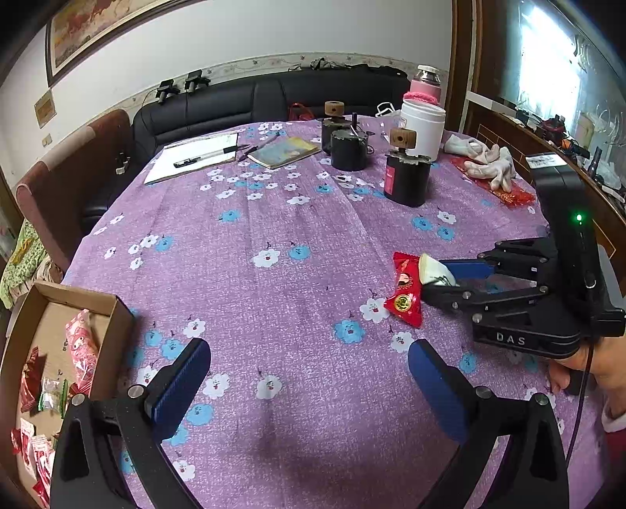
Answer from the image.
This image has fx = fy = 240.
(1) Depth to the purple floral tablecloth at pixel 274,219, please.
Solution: 26.4 centimeters.
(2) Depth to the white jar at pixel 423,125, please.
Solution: 32.0 centimeters.
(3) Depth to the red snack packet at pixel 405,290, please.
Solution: 18.2 centimeters.
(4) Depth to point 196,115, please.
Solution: 103.7 centimeters.
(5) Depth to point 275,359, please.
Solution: 16.6 centimeters.
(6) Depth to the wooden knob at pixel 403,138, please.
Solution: 23.7 centimeters.
